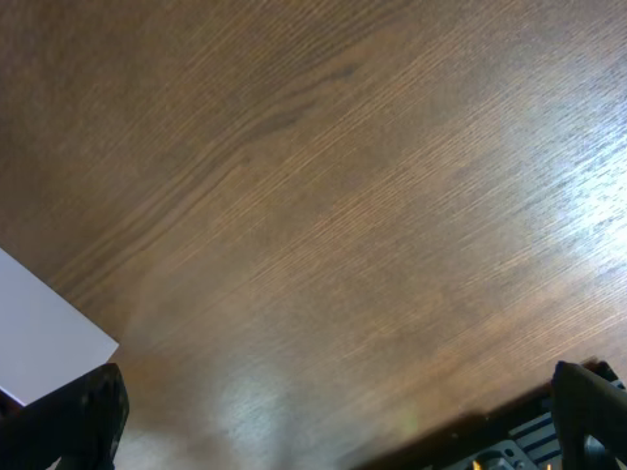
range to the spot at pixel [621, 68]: 25.9 centimeters
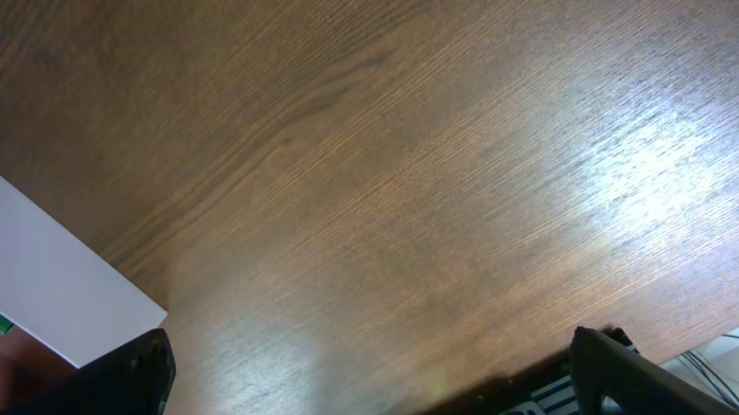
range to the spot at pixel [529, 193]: 31.6 centimeters
